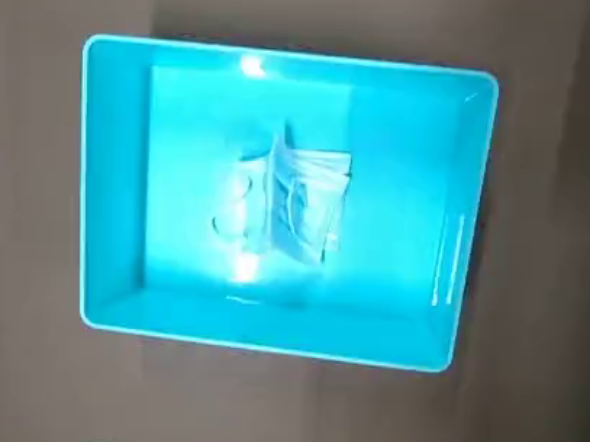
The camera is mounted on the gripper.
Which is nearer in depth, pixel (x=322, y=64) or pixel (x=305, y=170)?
Pixel (x=322, y=64)

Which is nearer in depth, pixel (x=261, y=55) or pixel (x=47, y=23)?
Pixel (x=261, y=55)

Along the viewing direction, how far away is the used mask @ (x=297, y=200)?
Approximately 53.8cm

